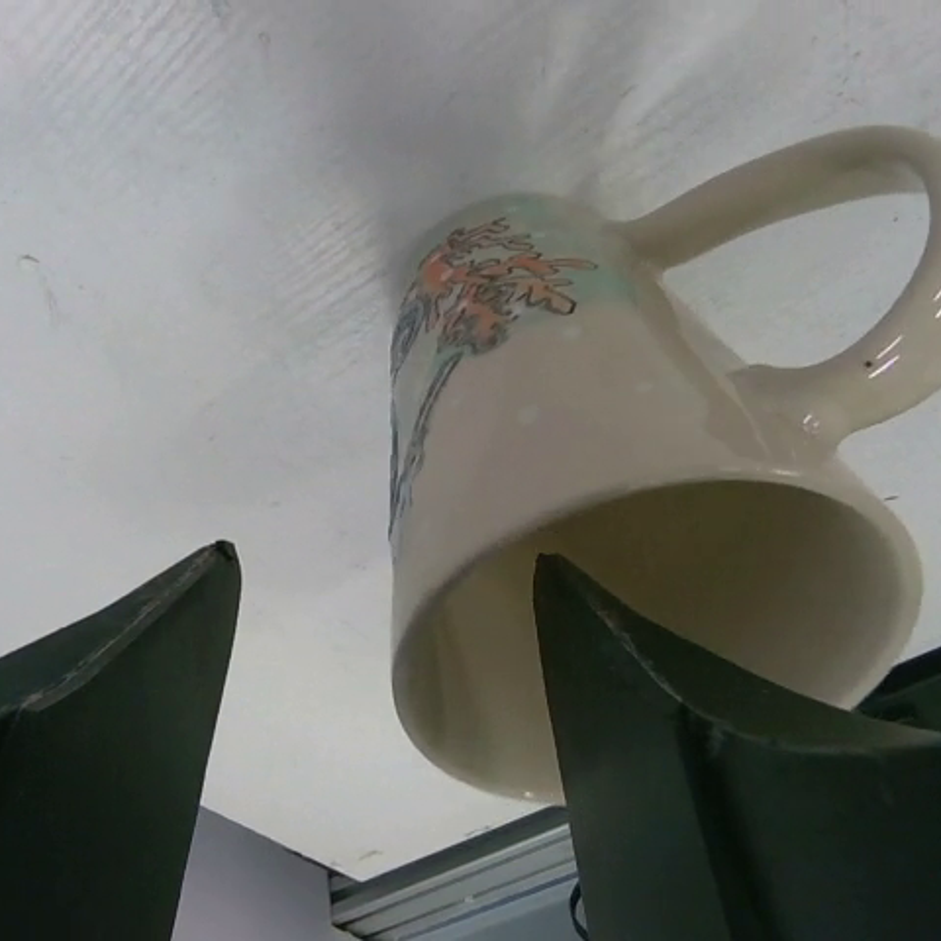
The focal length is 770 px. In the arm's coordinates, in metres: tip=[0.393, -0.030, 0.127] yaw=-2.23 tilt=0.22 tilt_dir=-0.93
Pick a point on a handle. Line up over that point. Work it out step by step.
Handle: at (932, 332)
Going straight down, the gripper lands at: (375, 302)
Offset right in the image: about 0.086 m
Offset up in the image: about 0.050 m, ignoring height (the point only appears below the landing spot because of the viewpoint)
Image right, in the arm's axes = (cos(yaw), sin(yaw)) = (cos(-2.23), sin(-2.23)) = (-0.612, -0.790)
Image up, in the arm's axes = (-sin(yaw), cos(yaw)) = (0.790, -0.612)
Move = offset right * image right + offset up * image up = 0.086 * (-0.612, -0.790) + 0.050 * (0.790, -0.612) = (-0.013, -0.099) m
Goal = tip + move = (0.393, -0.030) + (-0.013, -0.099) = (0.380, -0.129) m
Length of the move = sqrt((-0.013)^2 + (-0.099)^2) = 0.100 m
Already lined up (within 0.02 m)? 0.100 >= 0.02, so no
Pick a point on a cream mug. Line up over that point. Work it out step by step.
Cream mug: at (575, 420)
Going straight down, the gripper lands at: (375, 302)
Offset right in the image: about 0.030 m
Offset up in the image: about 0.042 m, ignoring height (the point only appears below the landing spot because of the viewpoint)
Image right, in the arm's axes = (cos(yaw), sin(yaw)) = (cos(-2.23), sin(-2.23)) = (-0.612, -0.790)
Image up, in the arm's axes = (-sin(yaw), cos(yaw)) = (0.790, -0.612)
Move = offset right * image right + offset up * image up = 0.030 * (-0.612, -0.790) + 0.042 * (0.790, -0.612) = (0.015, -0.049) m
Goal = tip + move = (0.393, -0.030) + (0.015, -0.049) = (0.408, -0.079) m
Length of the move = sqrt(0.015^2 + (-0.049)^2) = 0.051 m
Already lined up (within 0.02 m)? 0.051 >= 0.02, so no
